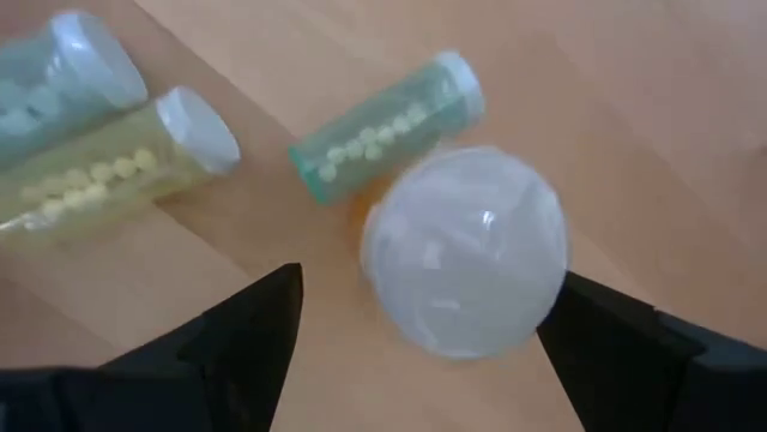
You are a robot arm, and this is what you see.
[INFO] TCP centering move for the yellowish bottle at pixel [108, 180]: 4 inches to the left / 1 inch up.
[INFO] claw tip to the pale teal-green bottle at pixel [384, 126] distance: 2 inches.
